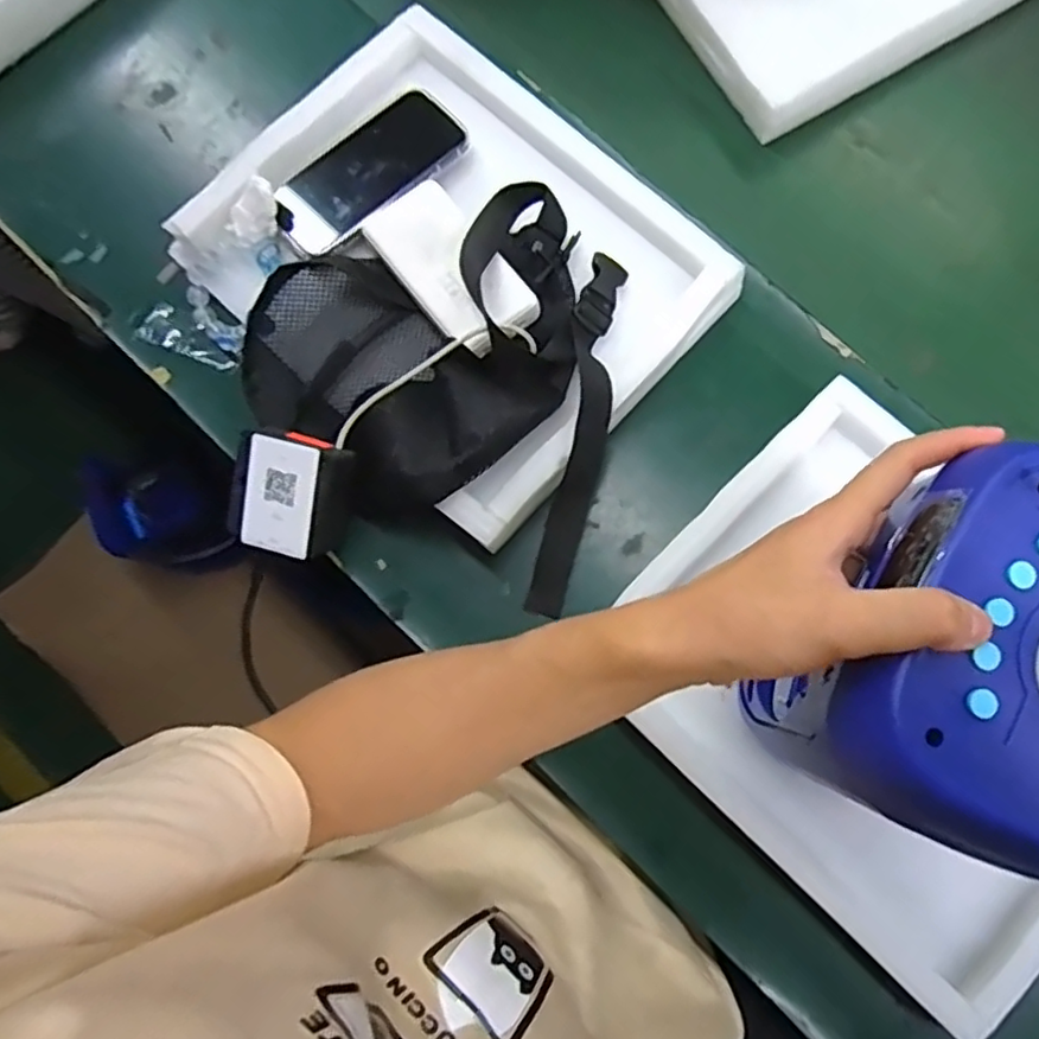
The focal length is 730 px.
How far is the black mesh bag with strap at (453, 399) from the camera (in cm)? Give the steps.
Opposite edges: (532, 181), (535, 614)
True size ≈ 32.8 cm
Size in the image = √((535 − 532)² + (614 − 181)²) = 433 px
Distance = focal length × true size ÷ size in the image = 730 × 32.8 ÷ 433 = 55.3 cm
